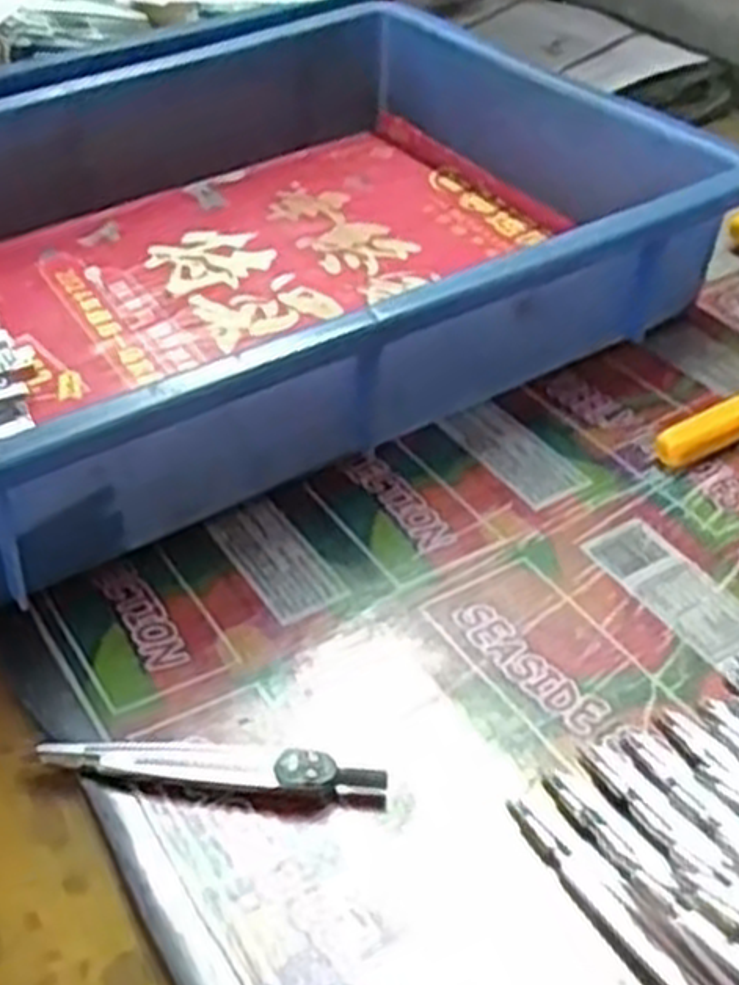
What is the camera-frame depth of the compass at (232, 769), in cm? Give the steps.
Edge pixels: (37, 760), (389, 778)
Actual span across the view ≈ 11.0 cm
Span in the image = √((389 − 37)² + (778 − 760)²) = 352 px
Focal length ≈ 1190 px
Depth = focal length × actual span / span in the image = 1190 × 11.0 / 352 = 37.2 cm
